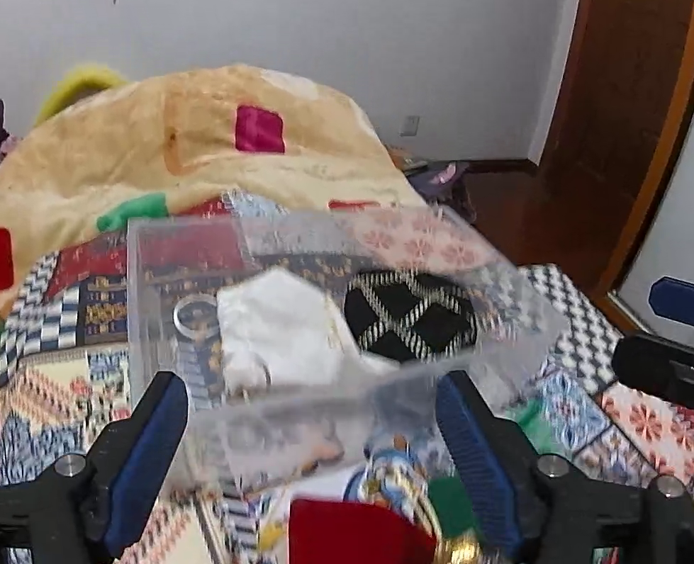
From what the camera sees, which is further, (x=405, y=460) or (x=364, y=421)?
(x=405, y=460)

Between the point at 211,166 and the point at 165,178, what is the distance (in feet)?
0.232

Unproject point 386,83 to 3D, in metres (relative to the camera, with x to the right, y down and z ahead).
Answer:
(0.170, -0.794, 1.618)

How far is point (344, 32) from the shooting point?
4.616 feet

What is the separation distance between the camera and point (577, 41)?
1.721 meters

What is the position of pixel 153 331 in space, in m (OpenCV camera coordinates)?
(-0.131, 0.034, 0.275)

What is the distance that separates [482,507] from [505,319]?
24.4cm

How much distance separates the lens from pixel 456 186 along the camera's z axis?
5.196 feet

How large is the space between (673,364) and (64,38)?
1537mm

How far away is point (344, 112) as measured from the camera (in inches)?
31.06

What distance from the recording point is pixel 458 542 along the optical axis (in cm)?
16.1

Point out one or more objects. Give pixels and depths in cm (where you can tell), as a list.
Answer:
- bed (632, 419): 29.5 cm
- clear plastic box (186, 319)
- yellow blanket (171, 142): 59.8 cm

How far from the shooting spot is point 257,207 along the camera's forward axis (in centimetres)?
48.6

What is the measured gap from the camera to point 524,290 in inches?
11.36

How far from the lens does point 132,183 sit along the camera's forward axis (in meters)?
0.570

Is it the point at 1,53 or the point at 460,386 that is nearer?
the point at 460,386

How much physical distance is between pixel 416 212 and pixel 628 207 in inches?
72.04

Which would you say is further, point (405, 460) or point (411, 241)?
point (411, 241)
